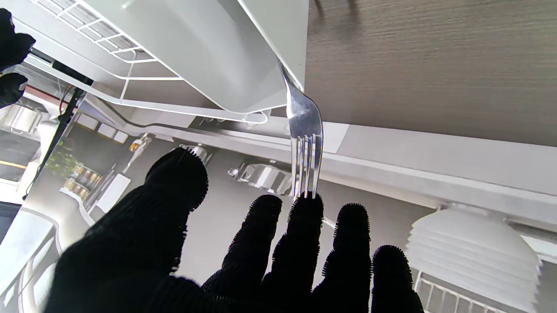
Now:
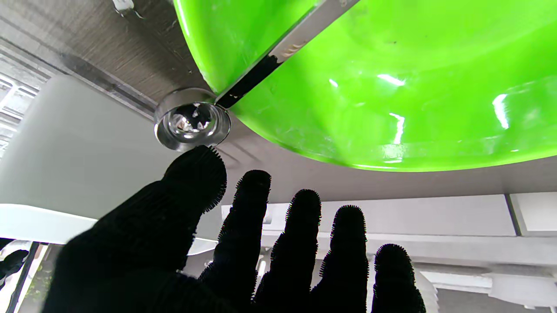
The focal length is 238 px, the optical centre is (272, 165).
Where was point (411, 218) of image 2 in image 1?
[525, 169]
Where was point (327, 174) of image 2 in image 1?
[445, 71]
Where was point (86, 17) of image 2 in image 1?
out of view
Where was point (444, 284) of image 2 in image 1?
[556, 260]
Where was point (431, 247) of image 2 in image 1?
[547, 211]
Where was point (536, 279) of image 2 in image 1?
out of view
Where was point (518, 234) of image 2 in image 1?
out of view
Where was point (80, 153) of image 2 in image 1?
out of view
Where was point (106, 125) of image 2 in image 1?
out of view
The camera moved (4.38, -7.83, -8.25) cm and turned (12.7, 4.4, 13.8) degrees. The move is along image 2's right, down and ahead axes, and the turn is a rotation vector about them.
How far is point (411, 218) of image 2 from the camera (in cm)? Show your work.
In image 1: (525, 169)
Lens distortion: too large to triangulate
Depth ≈ 35.0 cm
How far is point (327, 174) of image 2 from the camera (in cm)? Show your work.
In image 1: (445, 71)
Lens distortion: small
With the camera's turn undone = (445, 71) rotated by (-12.7, -4.4, -13.8) degrees = (390, 99)
Shift in y = 99 - 174 = -75 px
Pixels from centre = 99 - 165 = -66 px
Depth = (focal length · move down - pixels from centre · move ahead) / shift = (238 · (-7.83) - (-66) · (-8.25)) / (-75) = (-1863.54 - 544.5) / (-75) = -2408.04 / (-75) = 32.1 cm
